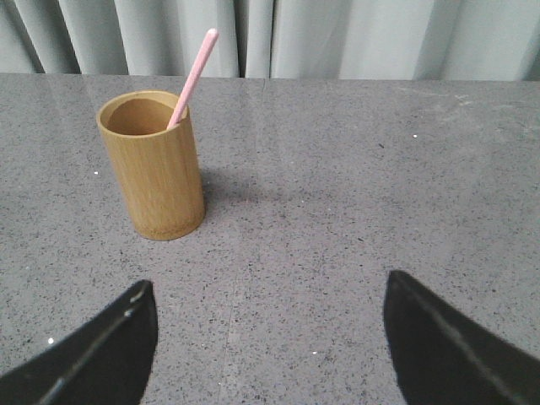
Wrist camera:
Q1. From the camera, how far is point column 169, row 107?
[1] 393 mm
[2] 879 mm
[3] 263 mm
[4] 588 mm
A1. 1

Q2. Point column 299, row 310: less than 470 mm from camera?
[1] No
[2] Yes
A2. 2

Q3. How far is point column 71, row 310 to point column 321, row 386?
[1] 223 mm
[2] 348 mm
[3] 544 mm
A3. 1

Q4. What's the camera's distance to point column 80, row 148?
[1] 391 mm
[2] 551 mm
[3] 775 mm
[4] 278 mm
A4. 2

